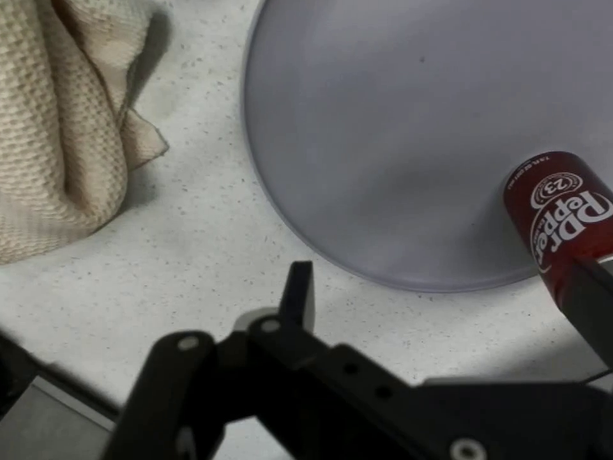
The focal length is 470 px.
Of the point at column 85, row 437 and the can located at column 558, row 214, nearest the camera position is the can located at column 558, row 214.
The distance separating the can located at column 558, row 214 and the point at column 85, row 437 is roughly 42.9cm.
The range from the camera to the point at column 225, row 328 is 40.7cm.
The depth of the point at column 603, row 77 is 25.5cm.
